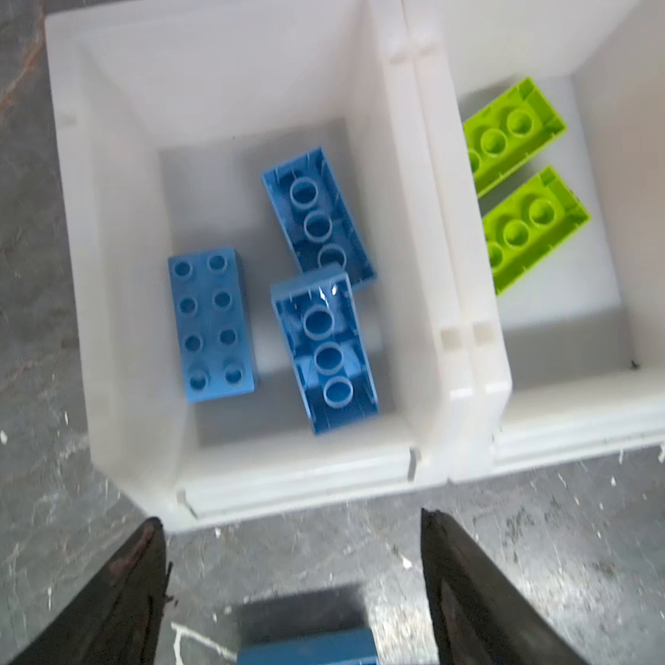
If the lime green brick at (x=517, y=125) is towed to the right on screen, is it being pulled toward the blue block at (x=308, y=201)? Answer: no
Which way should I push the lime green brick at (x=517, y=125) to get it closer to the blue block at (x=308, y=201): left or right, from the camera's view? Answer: left
